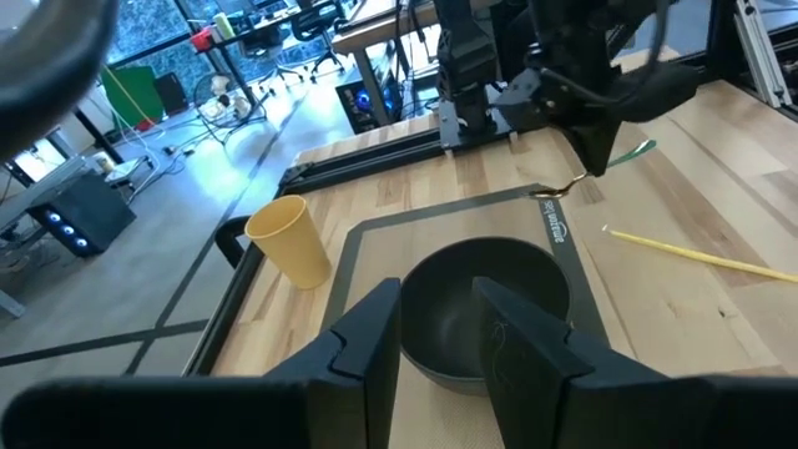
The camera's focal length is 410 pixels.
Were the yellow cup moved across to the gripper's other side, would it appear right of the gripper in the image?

yes

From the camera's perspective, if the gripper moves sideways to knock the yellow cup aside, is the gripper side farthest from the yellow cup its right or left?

right

